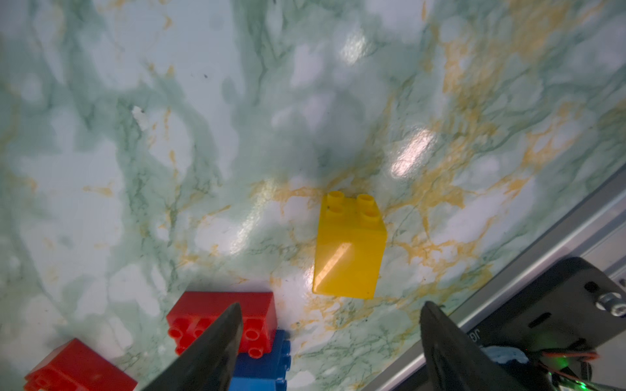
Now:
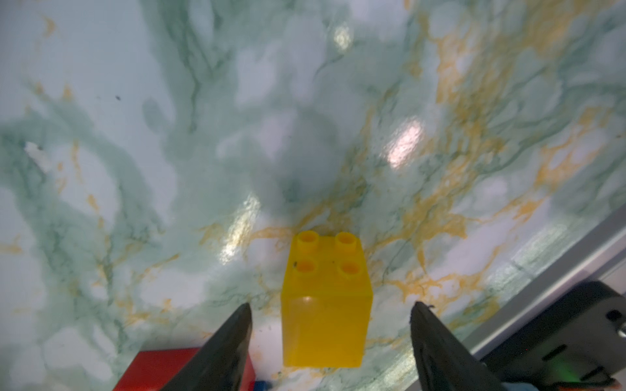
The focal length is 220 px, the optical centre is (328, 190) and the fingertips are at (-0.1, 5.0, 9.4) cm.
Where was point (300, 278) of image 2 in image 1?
[333, 216]
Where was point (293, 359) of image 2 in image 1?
[321, 285]
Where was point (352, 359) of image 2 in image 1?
[367, 291]
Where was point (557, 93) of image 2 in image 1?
[539, 89]
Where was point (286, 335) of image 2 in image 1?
[317, 264]
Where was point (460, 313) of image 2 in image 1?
[457, 278]
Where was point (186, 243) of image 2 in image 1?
[237, 196]
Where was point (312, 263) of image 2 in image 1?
[341, 208]
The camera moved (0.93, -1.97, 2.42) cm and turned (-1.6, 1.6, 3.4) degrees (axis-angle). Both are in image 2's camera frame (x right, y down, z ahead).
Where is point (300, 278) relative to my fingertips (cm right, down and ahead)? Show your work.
Same point in image 1: (333, 216)
Lens distortion: small
Without the rotation = (333, 216) rotated by (1.6, -1.6, -3.4) degrees = (328, 210)
Shift in y = 210 - 278 = -68 px
Pixels from centre = 210 - 190 = 20 px
Depth = (focal length * move down - pixels from centre * move ahead) / shift = (220 * (-1.97) - 20 * 2.42) / (-68) = (-433.4 - 48.4) / (-68) = -481.8 / (-68) = 7.1 cm
Right of the camera ~ -0.9 cm
Down from the camera ~ 2.6 cm
From the fingertips = (right, down, depth) - fingertips = (-0.9, 2.6, 7.1) - (-0.1, 5.0, 9.4) = (-0.8, -2.4, -2.3) cm
Between the fingers? no
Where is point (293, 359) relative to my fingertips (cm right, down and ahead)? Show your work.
Same point in image 1: (321, 285)
Lens distortion: small
Without the rotation = (321, 285) rotated by (1.6, -1.6, -3.4) degrees = (320, 278)
Shift in y = 278 - 359 = -81 px
Pixels from centre = 278 - 190 = 88 px
Depth = (focal length * move down - pixels from centre * move ahead) / shift = (220 * (-1.97) - 88 * 2.42) / (-81) = (-433.4 - 212.96) / (-81) = -646.36 / (-81) = 8.0 cm
Right of the camera ~ -1.3 cm
Down from the camera ~ 5.8 cm
From the fingertips = (right, down, depth) - fingertips = (-1.3, 5.8, 8.0) - (-0.1, 5.0, 9.4) = (-1.2, 0.8, -1.4) cm
Between the fingers? yes
